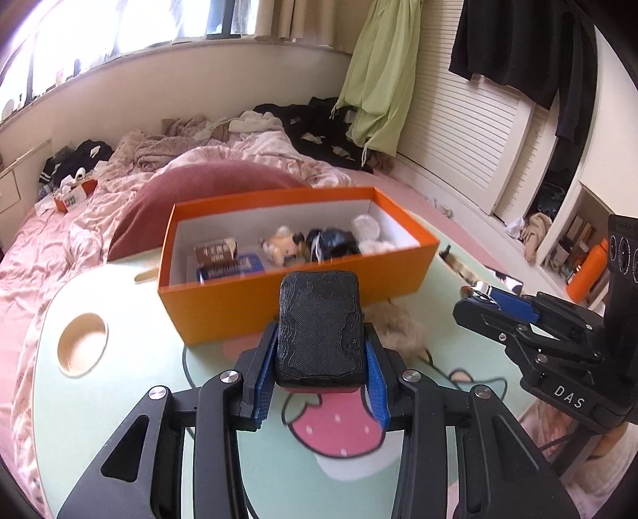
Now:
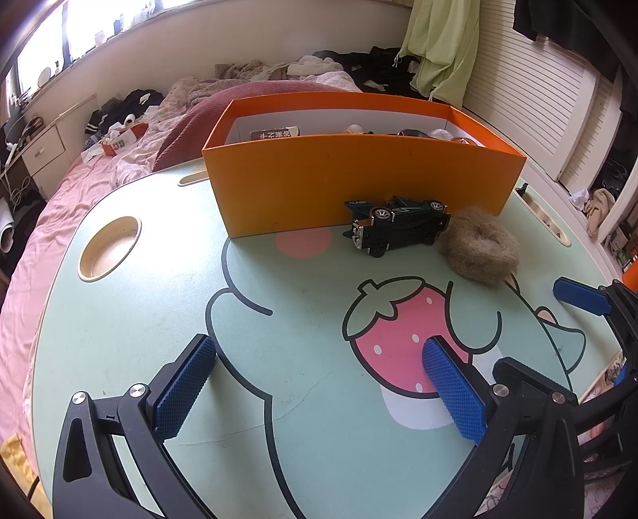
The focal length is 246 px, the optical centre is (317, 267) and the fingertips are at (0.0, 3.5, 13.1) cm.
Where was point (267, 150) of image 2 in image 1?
[209, 295]
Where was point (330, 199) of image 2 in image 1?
[263, 315]
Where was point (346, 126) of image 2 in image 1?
[276, 228]
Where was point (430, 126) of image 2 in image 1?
[354, 211]
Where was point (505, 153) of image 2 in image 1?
[416, 248]
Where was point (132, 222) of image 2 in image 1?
[98, 319]
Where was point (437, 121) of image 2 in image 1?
[361, 205]
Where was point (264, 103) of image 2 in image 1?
[203, 208]
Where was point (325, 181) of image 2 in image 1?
[257, 308]
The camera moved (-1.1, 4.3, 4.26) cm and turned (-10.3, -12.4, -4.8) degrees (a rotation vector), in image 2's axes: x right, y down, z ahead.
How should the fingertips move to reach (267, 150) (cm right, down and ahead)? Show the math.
In image 1: (209, 295)
Lens distortion: too large to triangulate
Depth by eye ≈ 11.4 cm
Right of the camera ≈ -2.6 cm
Down from the camera ≈ -6.0 cm
Offset = (right, down, depth) - fingertips = (-2.6, -6.0, 11.4) - (0.0, 3.5, 13.1) = (-2.6, -9.5, -1.7) cm
If I closed now, would that point be between the fingertips? no
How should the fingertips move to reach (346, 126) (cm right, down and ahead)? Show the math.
In image 1: (276, 228)
Lens distortion: too large to triangulate
Depth by eye ≈ 21.8 cm
Right of the camera ≈ 2.9 cm
Down from the camera ≈ -14.2 cm
Offset = (right, down, depth) - fingertips = (2.9, -14.2, 21.8) - (0.0, 3.5, 13.1) = (2.9, -17.7, 8.7) cm
If I closed now, would that point be between the fingertips? no
